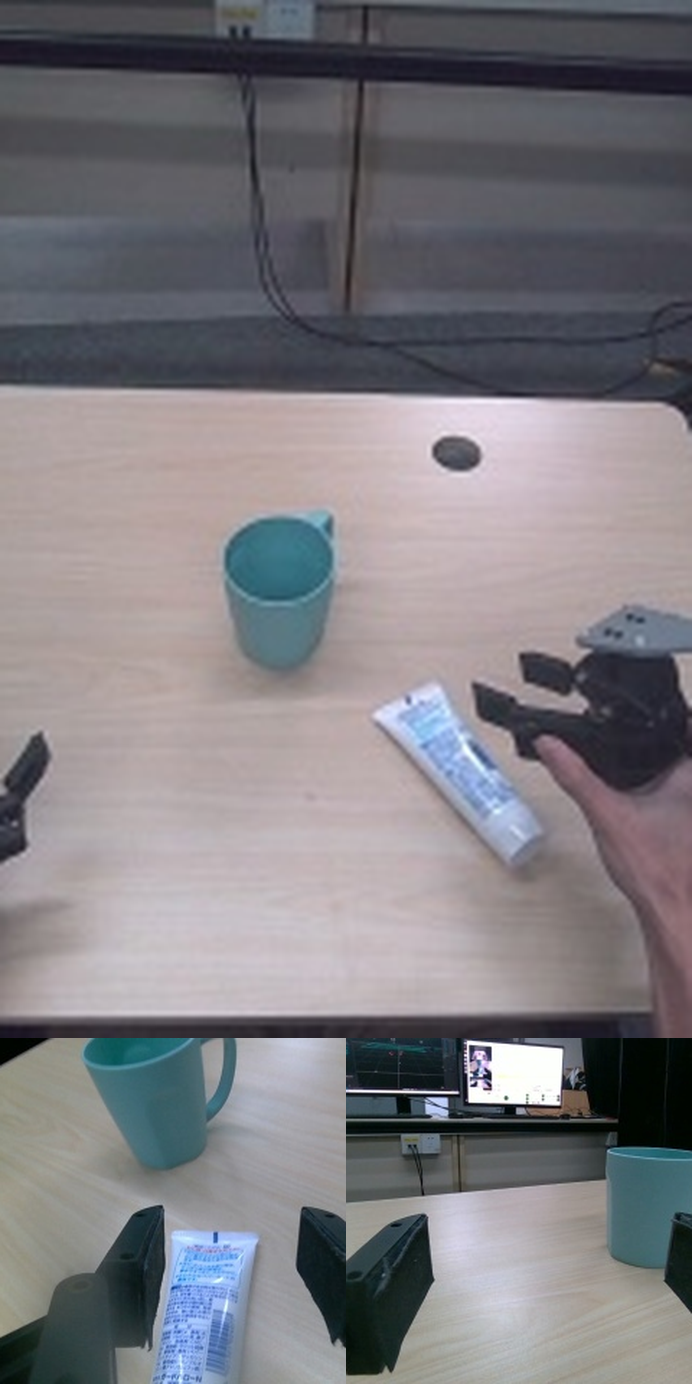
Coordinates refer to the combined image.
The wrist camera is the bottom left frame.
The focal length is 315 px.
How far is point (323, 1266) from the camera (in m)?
0.084
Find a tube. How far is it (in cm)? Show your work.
Pixel: (205, 1312)
Opposite edges: (164, 1303), (246, 1314)
Size in the image = sqrt((246 - 164)**2 + (1314 - 1303)**2) = 83 px
Real size ~ 4.7 cm
Distance from the camera = focal length * real size / size in the image = 315 * 4.7 / 83 = 17.8 cm
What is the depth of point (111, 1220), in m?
0.254
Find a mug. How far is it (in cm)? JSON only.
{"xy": [159, 1099], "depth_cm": 21.9}
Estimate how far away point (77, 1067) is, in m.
0.446
